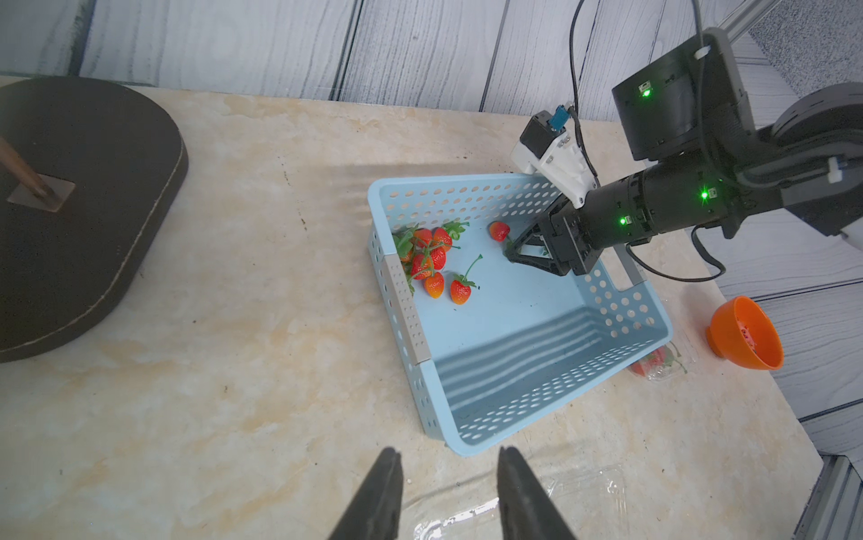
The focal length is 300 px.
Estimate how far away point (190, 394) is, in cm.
21.4
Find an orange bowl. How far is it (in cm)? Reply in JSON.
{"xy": [741, 332], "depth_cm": 43.9}
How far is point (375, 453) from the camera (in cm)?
24.7
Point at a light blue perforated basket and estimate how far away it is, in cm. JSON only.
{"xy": [501, 357], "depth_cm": 32.3}
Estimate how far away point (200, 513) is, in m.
0.20
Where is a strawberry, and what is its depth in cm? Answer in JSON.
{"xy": [460, 287], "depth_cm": 31.4}
